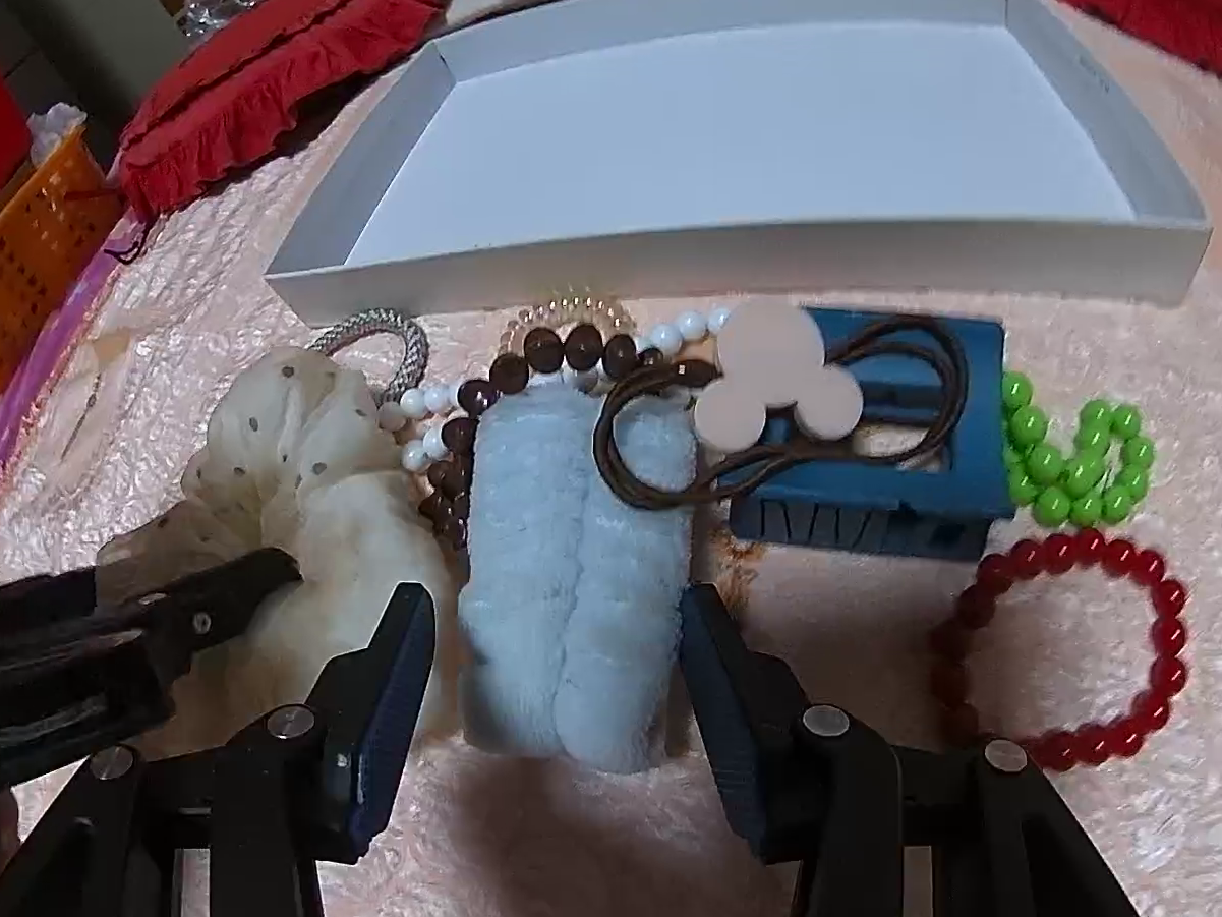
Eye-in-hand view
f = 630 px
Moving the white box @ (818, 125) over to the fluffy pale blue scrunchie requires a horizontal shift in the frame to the left.
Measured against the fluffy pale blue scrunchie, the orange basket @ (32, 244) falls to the left in the image.
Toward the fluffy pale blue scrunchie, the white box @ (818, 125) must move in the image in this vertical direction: down.
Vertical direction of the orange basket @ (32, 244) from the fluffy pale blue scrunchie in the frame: up
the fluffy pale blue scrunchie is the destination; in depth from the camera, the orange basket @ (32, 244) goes closer
